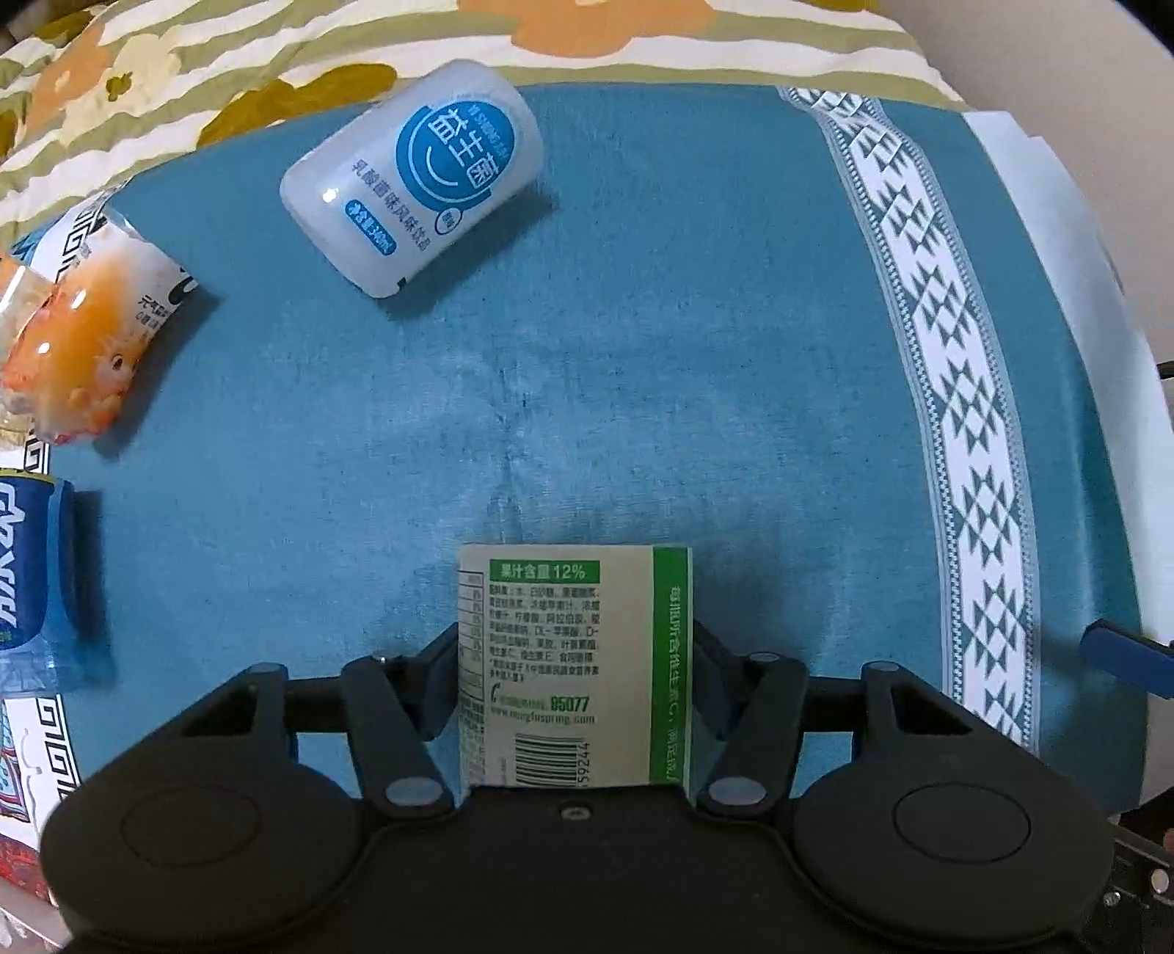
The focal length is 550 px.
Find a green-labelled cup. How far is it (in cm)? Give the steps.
Pixel: (573, 660)
Endpoints: (458, 667), (691, 667)
Span in pixels = 691 - 458 = 233 px
True span: about 4.9 cm
Depth = focal length * true span / span in pixels = 550 * 4.9 / 233 = 11.6 cm
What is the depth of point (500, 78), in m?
0.131
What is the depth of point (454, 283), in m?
0.185
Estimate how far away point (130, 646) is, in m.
0.162
